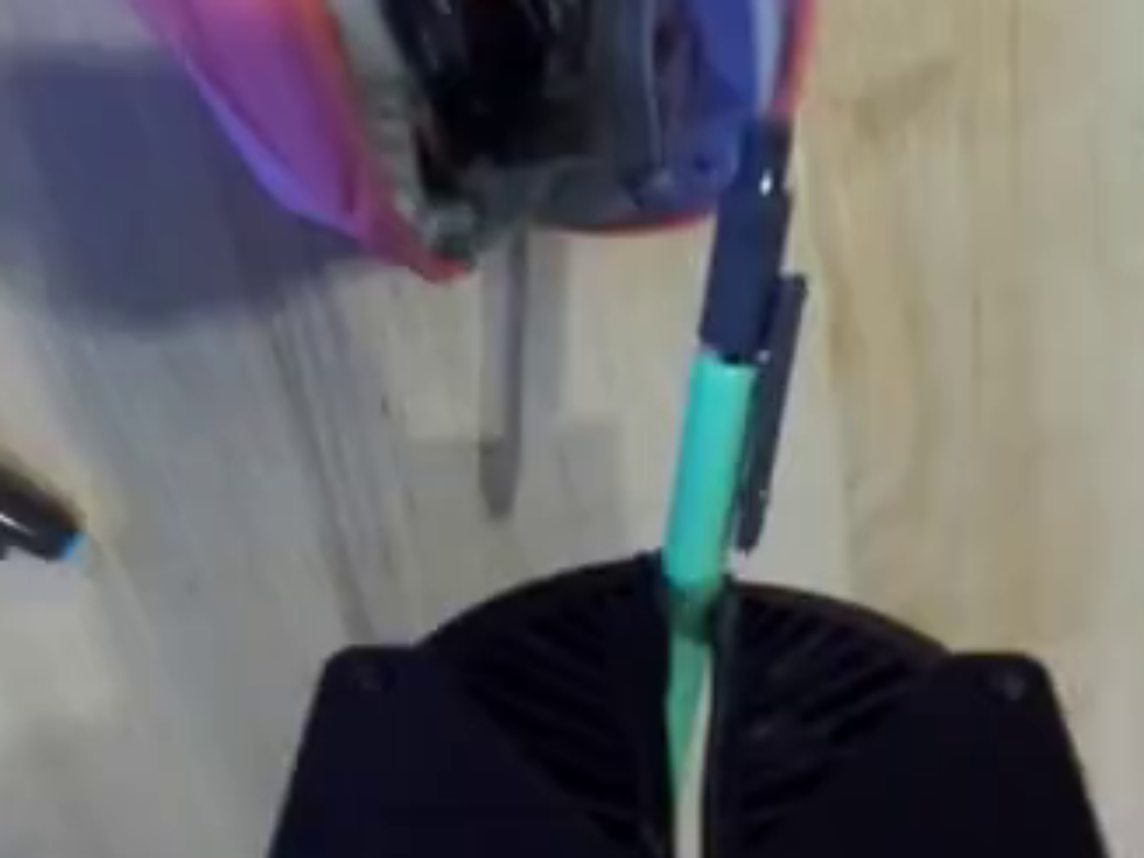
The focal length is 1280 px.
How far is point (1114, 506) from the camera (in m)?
0.400
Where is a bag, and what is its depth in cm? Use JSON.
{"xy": [495, 50], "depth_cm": 23.8}
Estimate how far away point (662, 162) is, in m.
0.244
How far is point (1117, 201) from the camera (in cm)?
36.2
